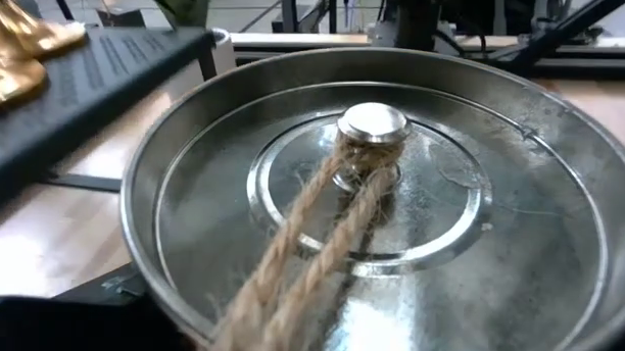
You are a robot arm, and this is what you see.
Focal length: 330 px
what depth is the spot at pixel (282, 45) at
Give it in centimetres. 53.8 centimetres
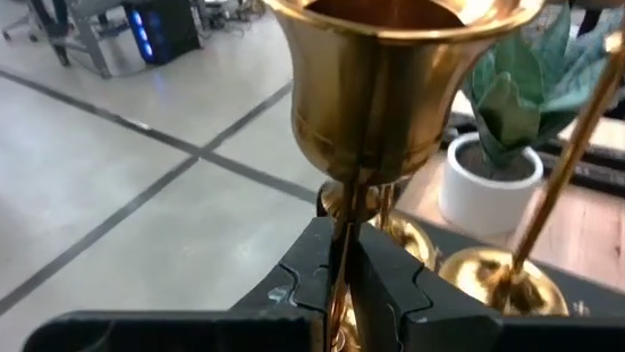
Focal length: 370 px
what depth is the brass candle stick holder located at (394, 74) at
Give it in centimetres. 6.3 centimetres
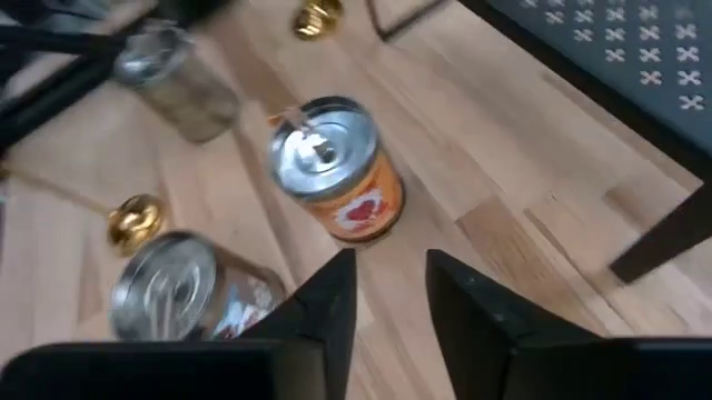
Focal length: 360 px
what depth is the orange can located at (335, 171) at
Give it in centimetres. 22.1 centimetres
